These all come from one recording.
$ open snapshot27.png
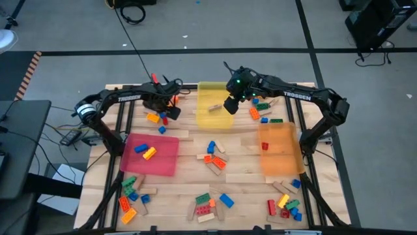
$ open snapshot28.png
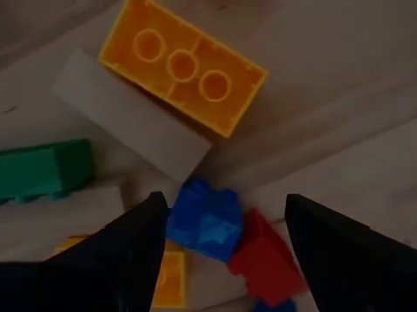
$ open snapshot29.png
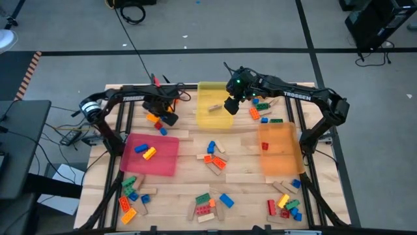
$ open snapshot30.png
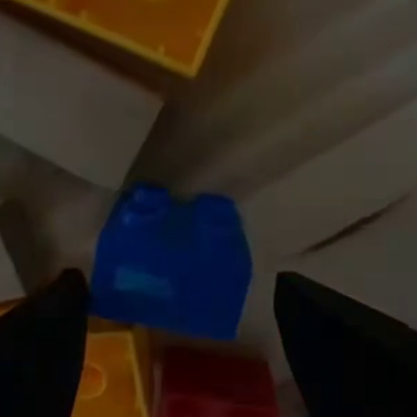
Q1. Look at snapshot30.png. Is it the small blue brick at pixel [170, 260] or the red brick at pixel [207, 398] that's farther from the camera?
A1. the red brick

